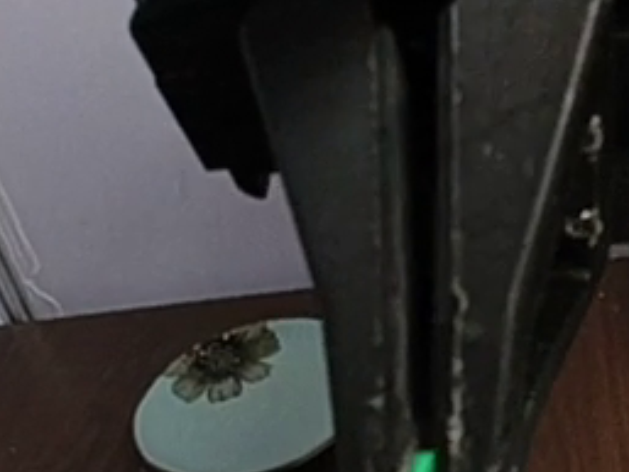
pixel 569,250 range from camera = 13 centimetres
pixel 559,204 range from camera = 10 centimetres
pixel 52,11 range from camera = 78 centimetres
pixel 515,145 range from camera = 9 centimetres
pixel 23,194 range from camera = 90 centimetres
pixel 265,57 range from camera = 11 centimetres
